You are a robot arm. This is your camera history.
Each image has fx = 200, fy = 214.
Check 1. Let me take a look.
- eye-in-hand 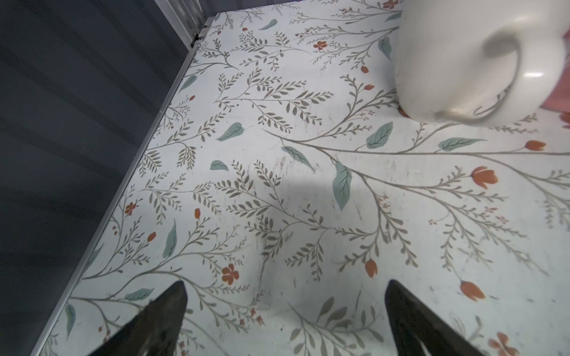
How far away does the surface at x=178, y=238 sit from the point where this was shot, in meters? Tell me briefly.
Approximately 0.186 meters.

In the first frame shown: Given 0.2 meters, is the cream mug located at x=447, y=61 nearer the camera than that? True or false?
True.

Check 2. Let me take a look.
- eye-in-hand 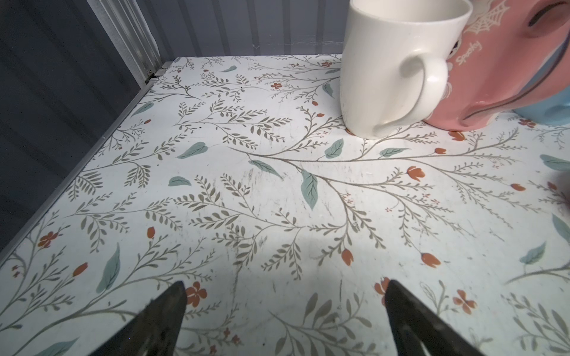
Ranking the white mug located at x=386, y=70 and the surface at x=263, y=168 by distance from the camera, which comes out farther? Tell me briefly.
I think the surface at x=263, y=168.

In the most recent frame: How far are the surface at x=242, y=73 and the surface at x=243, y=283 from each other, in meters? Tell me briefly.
Just about 0.278 meters.

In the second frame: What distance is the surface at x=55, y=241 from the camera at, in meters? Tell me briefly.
The depth is 0.162 meters.

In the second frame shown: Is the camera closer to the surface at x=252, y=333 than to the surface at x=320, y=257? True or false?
True.

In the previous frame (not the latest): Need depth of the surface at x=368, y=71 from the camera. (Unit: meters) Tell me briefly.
Depth: 0.206 meters.

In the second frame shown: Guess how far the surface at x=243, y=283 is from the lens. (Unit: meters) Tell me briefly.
About 0.137 meters from the camera.

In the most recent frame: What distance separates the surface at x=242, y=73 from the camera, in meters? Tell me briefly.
I'd estimate 0.306 meters.

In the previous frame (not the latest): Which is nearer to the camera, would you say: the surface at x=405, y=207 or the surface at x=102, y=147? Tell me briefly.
Looks like the surface at x=405, y=207.

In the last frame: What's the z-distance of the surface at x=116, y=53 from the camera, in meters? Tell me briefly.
Estimated at 0.336 meters.

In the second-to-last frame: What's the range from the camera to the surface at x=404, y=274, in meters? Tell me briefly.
Around 0.133 meters.

